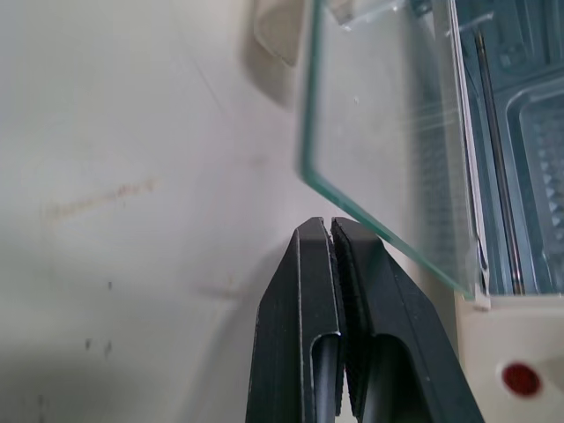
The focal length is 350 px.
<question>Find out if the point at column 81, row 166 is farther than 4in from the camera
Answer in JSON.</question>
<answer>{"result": false}</answer>
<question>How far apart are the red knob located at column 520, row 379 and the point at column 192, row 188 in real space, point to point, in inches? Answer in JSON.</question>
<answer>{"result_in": 5.9}</answer>
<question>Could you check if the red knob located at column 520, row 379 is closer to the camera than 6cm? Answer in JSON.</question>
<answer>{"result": false}</answer>
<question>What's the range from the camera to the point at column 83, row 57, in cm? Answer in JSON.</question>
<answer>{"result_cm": 7.4}</answer>
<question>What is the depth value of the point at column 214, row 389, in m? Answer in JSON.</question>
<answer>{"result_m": 0.082}</answer>
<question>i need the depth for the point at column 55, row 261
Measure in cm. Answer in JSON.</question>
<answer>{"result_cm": 6.4}</answer>
